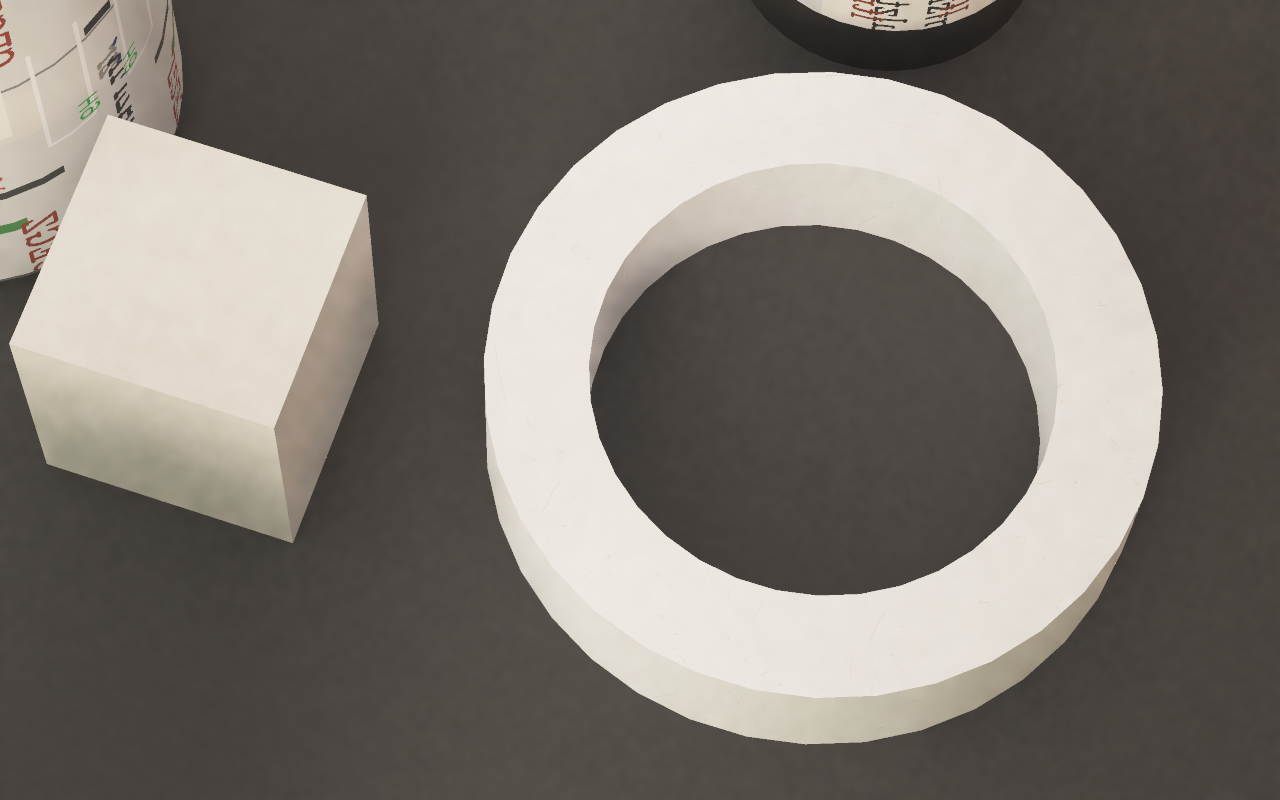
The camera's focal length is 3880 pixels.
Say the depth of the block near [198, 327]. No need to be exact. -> 60 cm, roughly.
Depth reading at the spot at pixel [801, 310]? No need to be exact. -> 66 cm from the camera.
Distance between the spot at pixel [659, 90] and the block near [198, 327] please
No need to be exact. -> Somewhere around 11 cm.
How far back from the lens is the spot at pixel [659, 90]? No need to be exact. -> The spot at pixel [659, 90] sits about 67 cm away.
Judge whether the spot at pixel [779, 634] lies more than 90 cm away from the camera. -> Nope
